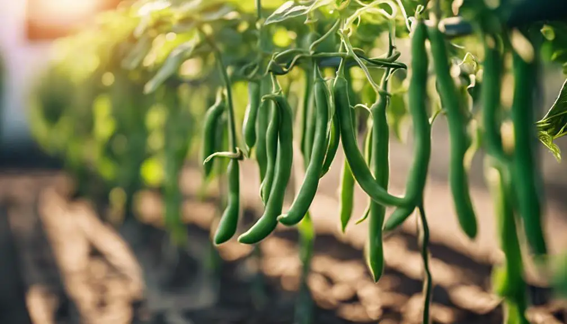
Q1. Checking: how far is the vine stem at (227,89) from my camera right now? No need to be exact.
A1. about 0.68 m

Q2. Tell me the distance between the green leaf at (171,65) and the vine stem at (227,89). No need to be exact.
A2. about 0.06 m

Q3. Does the camera see the green bean at (454,132) from a shorter distance than the green leaf at (171,65)?
A3. yes

Q4. depth from camera for the point at (327,112)
No need to be exact.
A4. about 0.58 m

Q5. how far away is the green bean at (454,132) from the point at (532,231)
No need to be exact.
A5. about 0.08 m

